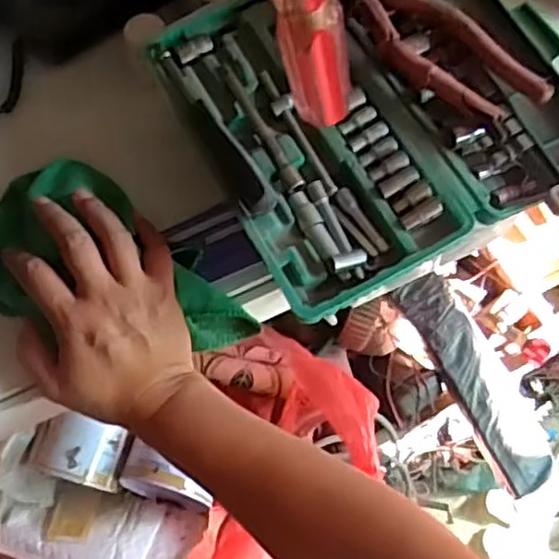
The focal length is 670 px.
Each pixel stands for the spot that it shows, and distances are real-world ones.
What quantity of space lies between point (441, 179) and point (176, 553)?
1.390 feet

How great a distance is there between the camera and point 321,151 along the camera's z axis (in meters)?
0.437

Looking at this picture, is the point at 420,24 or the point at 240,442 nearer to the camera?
the point at 240,442

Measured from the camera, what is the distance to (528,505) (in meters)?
1.349

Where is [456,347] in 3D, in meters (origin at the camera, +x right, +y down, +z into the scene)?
(0.189, 0.075, 0.727)

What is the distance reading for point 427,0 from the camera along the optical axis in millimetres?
441

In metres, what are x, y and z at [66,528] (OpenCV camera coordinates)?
(-0.203, 0.238, 0.607)

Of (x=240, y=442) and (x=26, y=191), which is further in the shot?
(x=26, y=191)

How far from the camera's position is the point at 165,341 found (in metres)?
0.439

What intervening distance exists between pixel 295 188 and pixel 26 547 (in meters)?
0.431

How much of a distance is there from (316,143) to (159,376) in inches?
7.11

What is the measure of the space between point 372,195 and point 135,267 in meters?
0.156

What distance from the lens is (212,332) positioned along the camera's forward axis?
467mm

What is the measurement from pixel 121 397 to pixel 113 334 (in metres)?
0.041

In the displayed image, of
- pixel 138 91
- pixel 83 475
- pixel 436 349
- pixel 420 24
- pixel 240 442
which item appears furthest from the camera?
pixel 436 349

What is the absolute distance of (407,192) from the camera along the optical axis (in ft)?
1.373

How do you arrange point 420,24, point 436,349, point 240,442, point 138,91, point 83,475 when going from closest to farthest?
1. point 240,442
2. point 420,24
3. point 138,91
4. point 83,475
5. point 436,349

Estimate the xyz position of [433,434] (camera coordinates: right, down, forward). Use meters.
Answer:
(0.303, 0.308, 1.320)

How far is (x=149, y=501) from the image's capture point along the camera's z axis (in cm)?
64.6

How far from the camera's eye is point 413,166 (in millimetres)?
422

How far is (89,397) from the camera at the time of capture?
42.1 centimetres

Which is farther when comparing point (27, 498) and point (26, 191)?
point (27, 498)

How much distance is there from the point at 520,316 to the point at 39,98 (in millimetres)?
590
